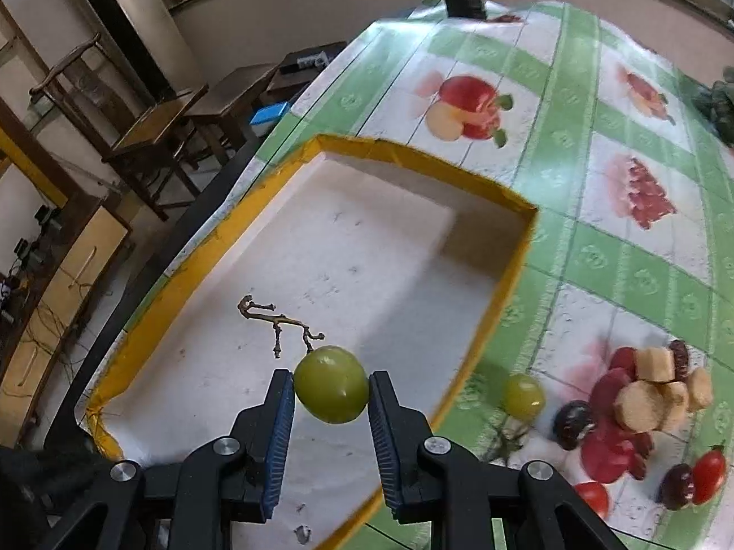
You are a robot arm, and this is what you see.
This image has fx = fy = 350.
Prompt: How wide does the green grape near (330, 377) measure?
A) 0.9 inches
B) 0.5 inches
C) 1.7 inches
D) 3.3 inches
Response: A) 0.9 inches

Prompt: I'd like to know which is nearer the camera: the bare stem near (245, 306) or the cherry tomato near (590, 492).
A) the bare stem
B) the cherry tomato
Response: B) the cherry tomato

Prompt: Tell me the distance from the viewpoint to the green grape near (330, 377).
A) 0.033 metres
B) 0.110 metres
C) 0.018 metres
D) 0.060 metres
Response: B) 0.110 metres

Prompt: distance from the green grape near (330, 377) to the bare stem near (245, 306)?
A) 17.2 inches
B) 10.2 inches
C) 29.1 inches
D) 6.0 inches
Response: D) 6.0 inches

